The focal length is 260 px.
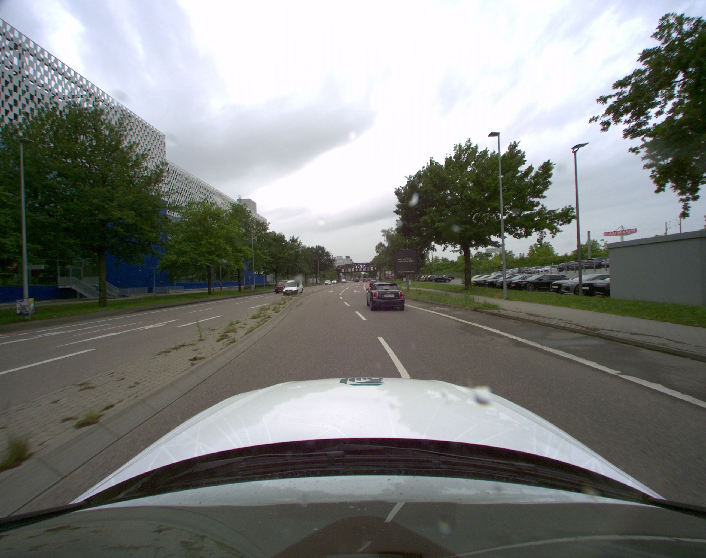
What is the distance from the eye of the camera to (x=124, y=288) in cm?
4041

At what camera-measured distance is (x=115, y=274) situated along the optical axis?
39.0 meters

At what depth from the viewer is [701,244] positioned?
9.53 m

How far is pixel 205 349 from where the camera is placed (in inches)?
215

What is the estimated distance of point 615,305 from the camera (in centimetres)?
1012

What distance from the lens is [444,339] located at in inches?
261

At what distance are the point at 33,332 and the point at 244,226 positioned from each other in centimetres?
3544

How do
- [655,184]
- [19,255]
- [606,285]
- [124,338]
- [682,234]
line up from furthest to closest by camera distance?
1. [19,255]
2. [606,285]
3. [682,234]
4. [124,338]
5. [655,184]

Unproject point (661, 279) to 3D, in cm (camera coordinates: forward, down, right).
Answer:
(1079, 8, 1241)

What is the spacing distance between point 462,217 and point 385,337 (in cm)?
1746

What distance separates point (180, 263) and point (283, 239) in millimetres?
36332

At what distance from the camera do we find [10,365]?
5895 millimetres

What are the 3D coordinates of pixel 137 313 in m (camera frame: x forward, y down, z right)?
(18.54, 2.47, -15.50)

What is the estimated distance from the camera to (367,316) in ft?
35.9

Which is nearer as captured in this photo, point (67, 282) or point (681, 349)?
point (681, 349)

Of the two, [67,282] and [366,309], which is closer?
[366,309]

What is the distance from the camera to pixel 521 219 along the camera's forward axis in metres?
20.9

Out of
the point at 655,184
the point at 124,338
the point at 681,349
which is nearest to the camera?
the point at 681,349

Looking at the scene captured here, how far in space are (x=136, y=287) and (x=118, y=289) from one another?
305 cm

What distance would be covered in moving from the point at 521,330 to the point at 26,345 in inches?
605

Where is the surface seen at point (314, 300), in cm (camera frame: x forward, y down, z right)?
(2083, 181, -341)

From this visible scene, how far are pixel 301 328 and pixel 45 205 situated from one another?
24830mm

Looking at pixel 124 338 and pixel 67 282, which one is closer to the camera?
pixel 124 338
